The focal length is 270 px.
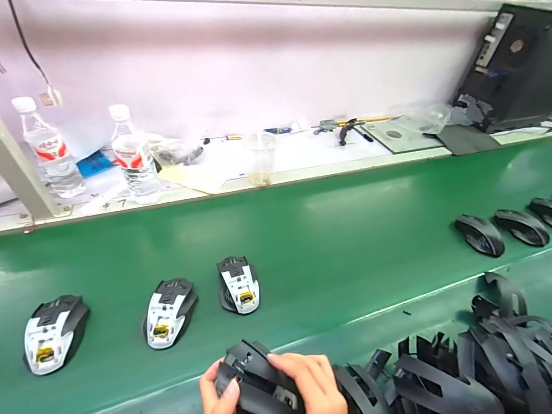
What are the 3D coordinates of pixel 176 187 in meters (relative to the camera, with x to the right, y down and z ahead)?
(-0.259, -0.052, 0.718)

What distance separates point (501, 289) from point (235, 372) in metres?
0.51

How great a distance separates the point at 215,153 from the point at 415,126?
31.50 inches

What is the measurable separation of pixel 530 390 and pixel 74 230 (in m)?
0.91

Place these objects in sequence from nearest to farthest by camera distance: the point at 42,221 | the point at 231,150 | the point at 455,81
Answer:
1. the point at 42,221
2. the point at 231,150
3. the point at 455,81

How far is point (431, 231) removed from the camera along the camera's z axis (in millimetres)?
709

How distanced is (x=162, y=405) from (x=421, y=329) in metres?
0.42

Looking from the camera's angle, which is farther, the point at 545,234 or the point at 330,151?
the point at 330,151

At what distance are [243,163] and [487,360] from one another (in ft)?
2.21

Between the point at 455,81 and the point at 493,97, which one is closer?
the point at 493,97

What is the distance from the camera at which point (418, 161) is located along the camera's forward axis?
0.91 metres

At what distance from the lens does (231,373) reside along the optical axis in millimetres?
307

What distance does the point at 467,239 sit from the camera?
0.65 meters

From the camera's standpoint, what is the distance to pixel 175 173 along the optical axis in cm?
76.1

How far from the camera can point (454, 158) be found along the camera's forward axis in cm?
95.5

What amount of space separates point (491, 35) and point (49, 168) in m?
1.40

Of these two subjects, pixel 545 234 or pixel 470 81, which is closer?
pixel 545 234

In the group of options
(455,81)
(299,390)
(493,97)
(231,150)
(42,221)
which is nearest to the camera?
(299,390)

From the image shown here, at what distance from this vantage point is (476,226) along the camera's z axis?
0.64 meters

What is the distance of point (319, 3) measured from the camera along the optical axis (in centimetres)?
78.5

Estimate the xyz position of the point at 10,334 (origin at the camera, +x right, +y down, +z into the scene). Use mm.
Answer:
(-458, 220, 472)

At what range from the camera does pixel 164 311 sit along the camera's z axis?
446 millimetres

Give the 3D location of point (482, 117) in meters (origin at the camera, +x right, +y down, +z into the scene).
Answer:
(0.780, -0.337, 1.032)
